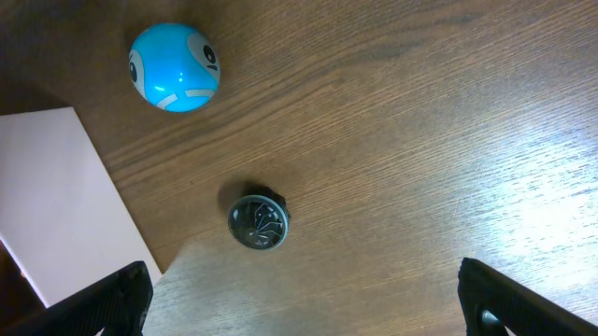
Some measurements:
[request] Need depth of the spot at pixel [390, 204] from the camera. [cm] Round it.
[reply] 26
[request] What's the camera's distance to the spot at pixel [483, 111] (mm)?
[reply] 224
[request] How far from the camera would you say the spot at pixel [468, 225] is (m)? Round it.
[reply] 0.25
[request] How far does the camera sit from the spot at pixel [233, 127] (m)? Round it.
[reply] 0.26
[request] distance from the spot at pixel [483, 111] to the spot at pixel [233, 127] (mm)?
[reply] 196
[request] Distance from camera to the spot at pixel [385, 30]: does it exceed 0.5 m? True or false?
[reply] false
